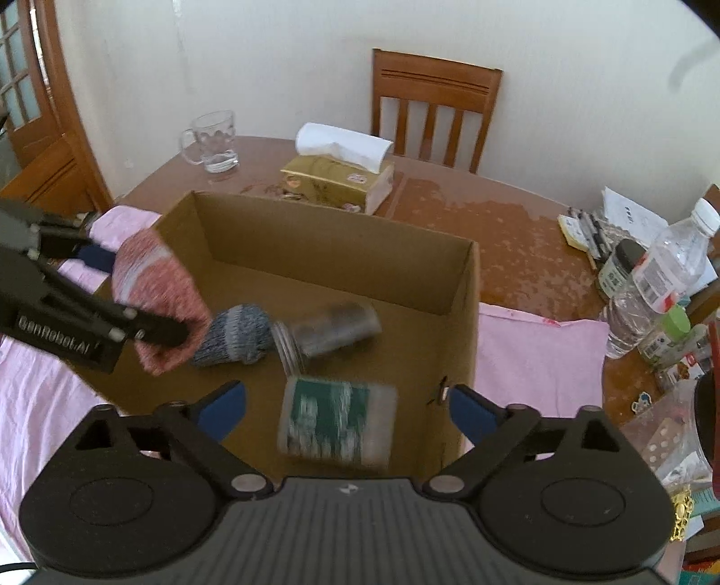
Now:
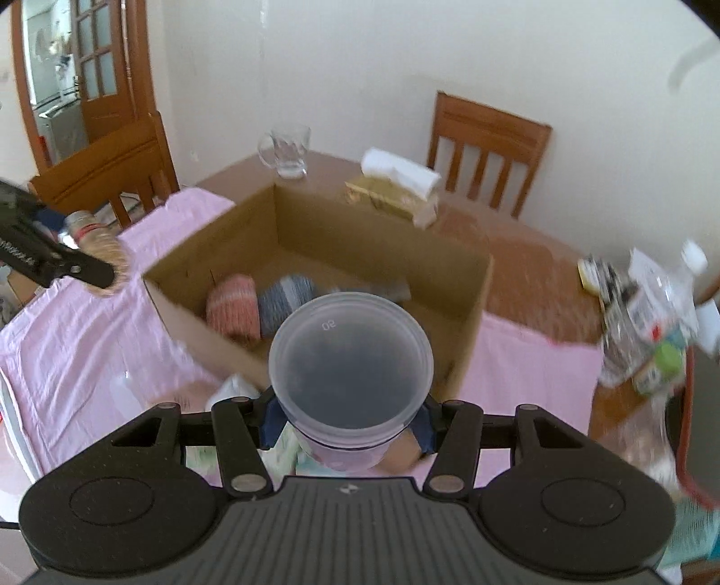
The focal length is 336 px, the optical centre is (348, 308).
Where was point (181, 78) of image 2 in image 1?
[102, 86]
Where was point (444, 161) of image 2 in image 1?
[389, 123]
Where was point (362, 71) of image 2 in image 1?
[287, 41]
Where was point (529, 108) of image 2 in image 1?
[475, 55]
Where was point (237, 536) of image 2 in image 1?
on the gripper
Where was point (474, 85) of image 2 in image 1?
[412, 38]
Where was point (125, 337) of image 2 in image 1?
[71, 408]
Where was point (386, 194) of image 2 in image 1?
[331, 175]
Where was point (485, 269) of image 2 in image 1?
[468, 257]
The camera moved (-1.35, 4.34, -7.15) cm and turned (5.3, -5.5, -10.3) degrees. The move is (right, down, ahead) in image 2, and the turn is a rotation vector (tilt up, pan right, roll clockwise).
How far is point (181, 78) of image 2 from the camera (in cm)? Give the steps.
Match in image 1: (102, 86)
Lens distortion: too large to triangulate
Depth by eye ≈ 134.0 cm
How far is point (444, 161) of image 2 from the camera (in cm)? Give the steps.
Match in image 1: (389, 123)
Lens distortion: too large to triangulate
Depth by eye ≈ 102.3 cm
